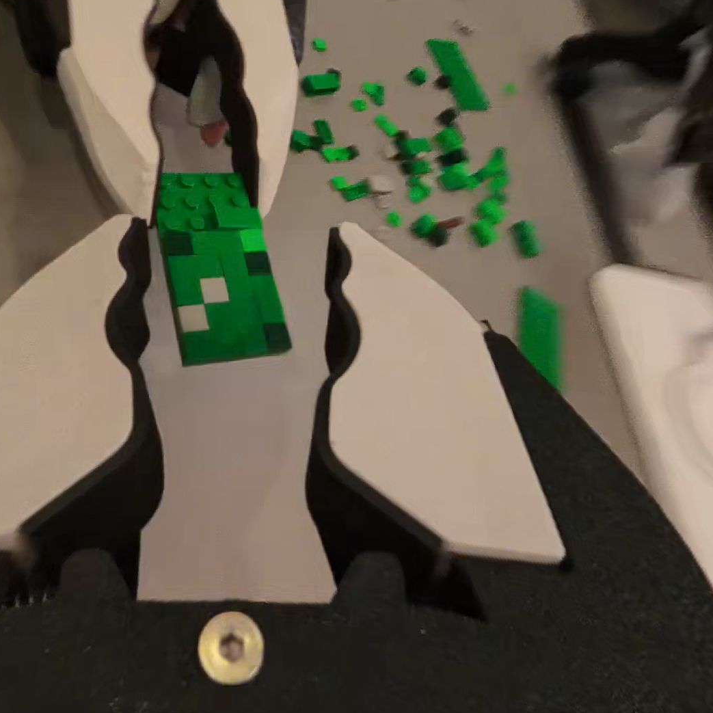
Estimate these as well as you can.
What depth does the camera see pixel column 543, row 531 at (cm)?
approx. 7.3 centimetres
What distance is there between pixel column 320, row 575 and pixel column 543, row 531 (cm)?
approx. 18.5 centimetres
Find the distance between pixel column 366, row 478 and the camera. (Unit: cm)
approx. 7.4 centimetres
